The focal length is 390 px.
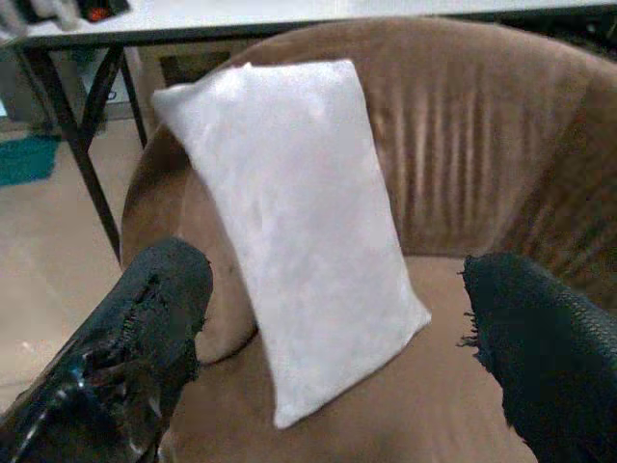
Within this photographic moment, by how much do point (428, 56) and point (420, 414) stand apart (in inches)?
20.57

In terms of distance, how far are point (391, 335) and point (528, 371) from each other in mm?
473

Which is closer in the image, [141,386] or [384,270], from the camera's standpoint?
[141,386]

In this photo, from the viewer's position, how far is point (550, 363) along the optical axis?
0.071 m

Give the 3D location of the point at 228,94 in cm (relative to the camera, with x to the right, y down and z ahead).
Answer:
(-8.8, -14.9, 43.8)

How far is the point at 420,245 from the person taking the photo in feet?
2.336

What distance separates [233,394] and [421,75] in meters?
0.551

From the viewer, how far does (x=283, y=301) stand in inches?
18.36

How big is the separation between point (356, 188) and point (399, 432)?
308 millimetres

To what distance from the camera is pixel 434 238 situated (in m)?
0.704

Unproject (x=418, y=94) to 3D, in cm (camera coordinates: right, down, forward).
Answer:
(17.5, -21.0, 61.8)

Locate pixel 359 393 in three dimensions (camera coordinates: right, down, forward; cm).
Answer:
(6.9, 22.2, 53.0)

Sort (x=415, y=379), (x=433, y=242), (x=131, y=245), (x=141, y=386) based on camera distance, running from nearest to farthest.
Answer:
1. (x=141, y=386)
2. (x=131, y=245)
3. (x=415, y=379)
4. (x=433, y=242)

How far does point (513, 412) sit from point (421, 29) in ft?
2.199

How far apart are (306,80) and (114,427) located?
0.475 meters

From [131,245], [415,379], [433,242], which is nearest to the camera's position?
[131,245]

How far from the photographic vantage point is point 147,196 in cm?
46.2

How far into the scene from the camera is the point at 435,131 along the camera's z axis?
0.629m

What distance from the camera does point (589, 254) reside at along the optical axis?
0.613 meters

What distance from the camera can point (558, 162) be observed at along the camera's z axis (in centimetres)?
61.7

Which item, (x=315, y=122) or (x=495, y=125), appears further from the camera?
(x=495, y=125)

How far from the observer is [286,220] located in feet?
1.517

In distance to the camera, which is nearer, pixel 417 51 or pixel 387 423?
pixel 387 423
